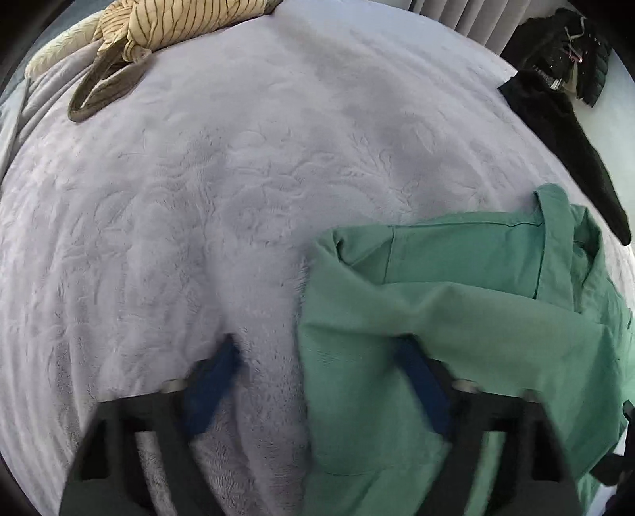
**Question:** closest to cam between the surface at column 379, row 215 and the surface at column 150, row 295?
(A) the surface at column 379, row 215
(B) the surface at column 150, row 295
**Answer:** (B) the surface at column 150, row 295

**Question:** How far is it from the surface at column 126, row 154 over to the surface at column 516, row 244?
(A) 27.1 cm
(B) 44.4 cm
(C) 10.1 cm
(D) 16.6 cm
**Answer:** (A) 27.1 cm

**Question:** checking depth order, the surface at column 410, row 310 or the surface at column 126, row 154 nearer the camera?
(A) the surface at column 410, row 310
(B) the surface at column 126, row 154
**Answer:** (A) the surface at column 410, row 310

**Question:** What's the depth of the surface at column 244, row 261 in this frame?
(A) 6.5 cm
(B) 10.0 cm
(C) 15.4 cm
(D) 23.8 cm
**Answer:** (B) 10.0 cm

